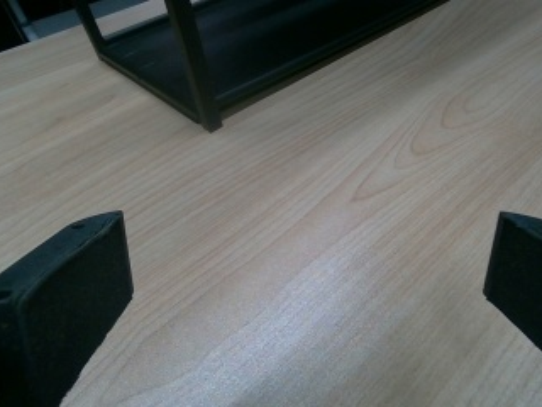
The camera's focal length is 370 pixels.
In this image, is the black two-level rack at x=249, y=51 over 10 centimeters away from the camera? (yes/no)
Yes
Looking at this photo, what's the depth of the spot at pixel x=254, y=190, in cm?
It's about 18.4 centimeters away.
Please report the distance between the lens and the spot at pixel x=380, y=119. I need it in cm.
I'd say 21.5 centimeters.
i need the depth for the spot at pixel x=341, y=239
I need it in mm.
It's 155 millimeters away.
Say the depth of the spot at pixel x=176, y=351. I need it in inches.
Roughly 5.0 inches from the viewpoint.
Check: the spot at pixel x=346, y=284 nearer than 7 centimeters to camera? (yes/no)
No
